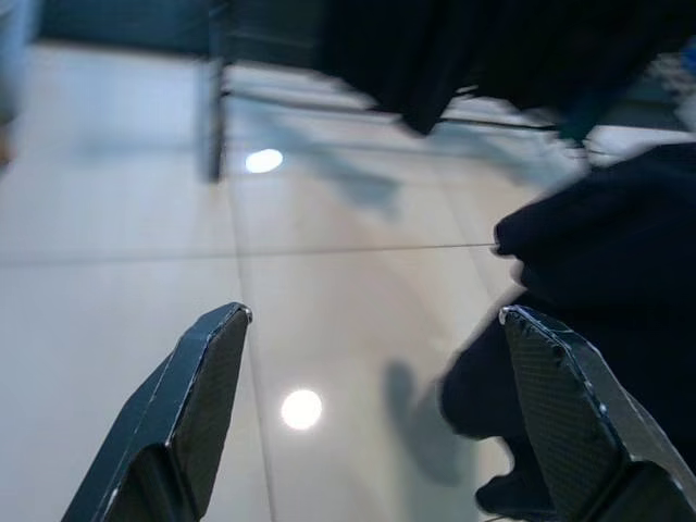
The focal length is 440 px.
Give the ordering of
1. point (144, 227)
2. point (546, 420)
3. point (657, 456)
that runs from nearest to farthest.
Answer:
point (657, 456) < point (546, 420) < point (144, 227)

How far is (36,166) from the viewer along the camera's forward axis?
886 millimetres

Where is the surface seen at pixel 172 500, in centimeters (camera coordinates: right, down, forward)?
(-2.9, 4.0, 7.1)

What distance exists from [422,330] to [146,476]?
0.821 metres

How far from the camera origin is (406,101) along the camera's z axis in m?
0.919

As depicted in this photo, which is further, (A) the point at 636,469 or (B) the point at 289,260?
(B) the point at 289,260

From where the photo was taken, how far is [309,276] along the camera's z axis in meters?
0.886

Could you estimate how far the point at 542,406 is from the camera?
9.0 centimetres

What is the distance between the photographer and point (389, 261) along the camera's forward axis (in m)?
0.934

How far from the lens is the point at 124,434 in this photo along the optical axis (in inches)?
2.62

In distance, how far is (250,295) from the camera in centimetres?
84.5

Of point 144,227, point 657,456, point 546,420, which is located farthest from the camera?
point 144,227

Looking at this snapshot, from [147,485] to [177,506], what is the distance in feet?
0.033

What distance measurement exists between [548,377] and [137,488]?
75mm

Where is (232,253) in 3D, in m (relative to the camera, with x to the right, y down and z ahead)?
(-0.230, -0.004, 0.847)

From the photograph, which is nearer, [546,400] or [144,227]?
[546,400]

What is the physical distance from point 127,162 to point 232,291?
385mm

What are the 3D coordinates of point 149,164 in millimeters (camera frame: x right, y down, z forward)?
(-429, -194, 930)

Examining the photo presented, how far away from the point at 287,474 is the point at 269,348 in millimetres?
215

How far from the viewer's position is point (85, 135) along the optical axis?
3.090 ft

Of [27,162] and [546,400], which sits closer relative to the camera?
[546,400]

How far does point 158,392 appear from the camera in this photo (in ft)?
0.239
